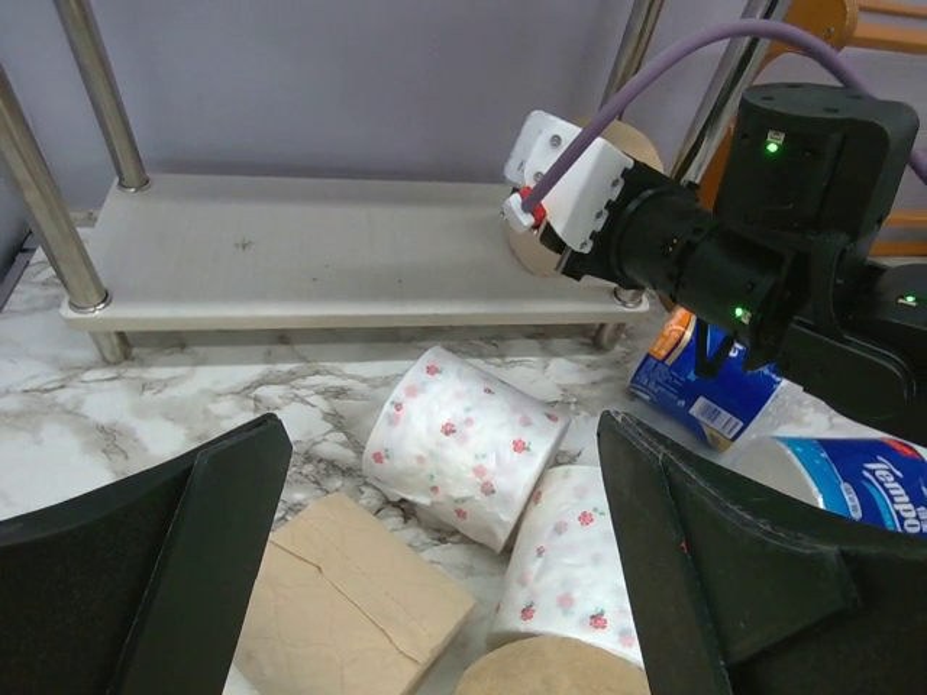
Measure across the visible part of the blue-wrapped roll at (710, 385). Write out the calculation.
True span ≈ 9.8 cm
Edges: (651, 344), (756, 417)
Span in the image = √((756 − 651)² + (417 − 344)²) = 128 px
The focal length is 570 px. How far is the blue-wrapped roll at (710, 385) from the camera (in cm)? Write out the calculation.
Distance from the camera = focal length × true span / span in the image = 570 × 9.8 / 128 = 43.6 cm
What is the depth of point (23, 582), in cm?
6.1
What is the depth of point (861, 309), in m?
0.250
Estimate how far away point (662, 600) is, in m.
0.103
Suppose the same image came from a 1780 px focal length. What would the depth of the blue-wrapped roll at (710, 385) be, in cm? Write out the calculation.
Distance from the camera = focal length × true span / span in the image = 1780 × 9.8 / 128 = 136.3 cm
